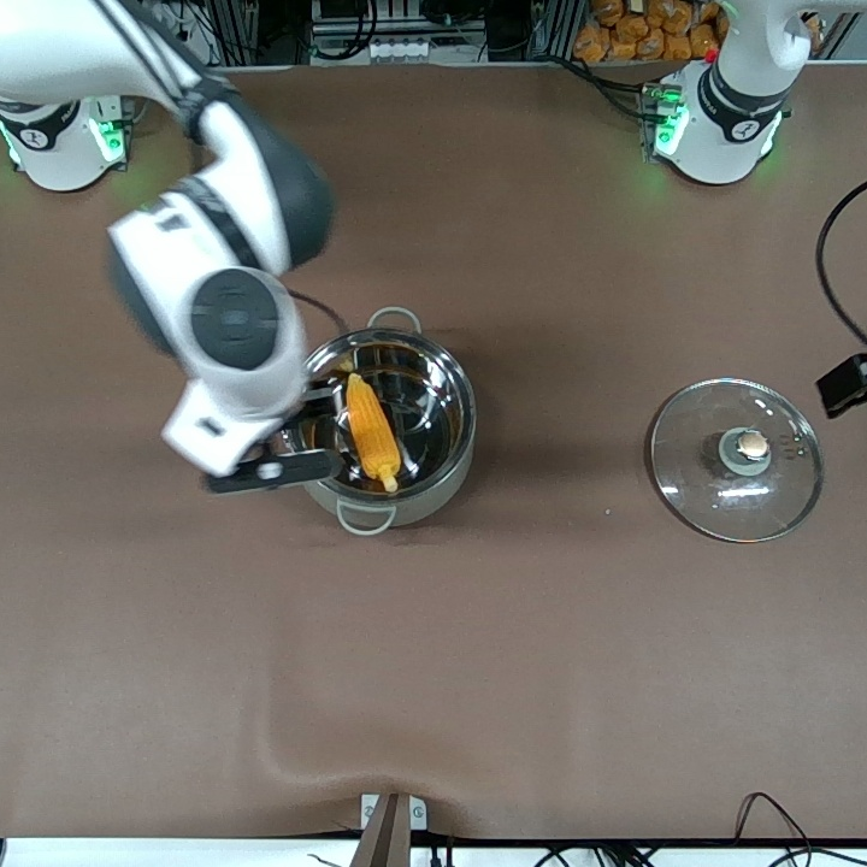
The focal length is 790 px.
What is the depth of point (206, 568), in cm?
106.7
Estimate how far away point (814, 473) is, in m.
1.091
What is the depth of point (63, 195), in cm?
127.8
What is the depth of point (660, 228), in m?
1.231
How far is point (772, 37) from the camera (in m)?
1.005
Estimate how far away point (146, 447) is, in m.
1.129
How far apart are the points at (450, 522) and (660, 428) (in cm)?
32.8
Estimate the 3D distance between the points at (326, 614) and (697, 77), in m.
0.971
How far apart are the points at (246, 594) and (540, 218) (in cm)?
72.5
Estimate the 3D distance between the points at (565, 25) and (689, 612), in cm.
165.1
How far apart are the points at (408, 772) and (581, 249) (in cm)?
79.8
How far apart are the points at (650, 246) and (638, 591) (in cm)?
53.6
